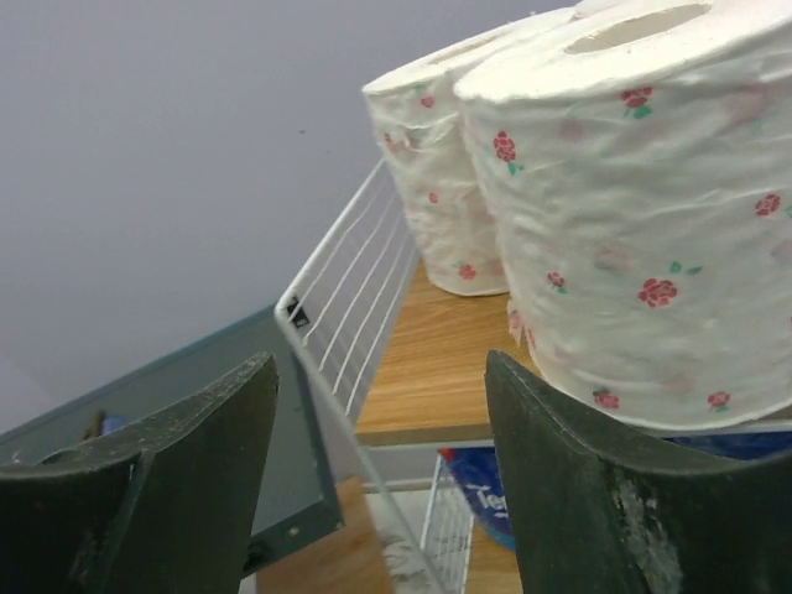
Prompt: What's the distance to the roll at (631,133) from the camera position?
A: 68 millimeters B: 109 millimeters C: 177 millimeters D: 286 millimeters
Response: B

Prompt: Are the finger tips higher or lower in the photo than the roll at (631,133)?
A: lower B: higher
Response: A

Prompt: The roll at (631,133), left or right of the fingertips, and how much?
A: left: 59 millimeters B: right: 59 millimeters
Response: B

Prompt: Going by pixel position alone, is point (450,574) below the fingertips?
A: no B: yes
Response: B

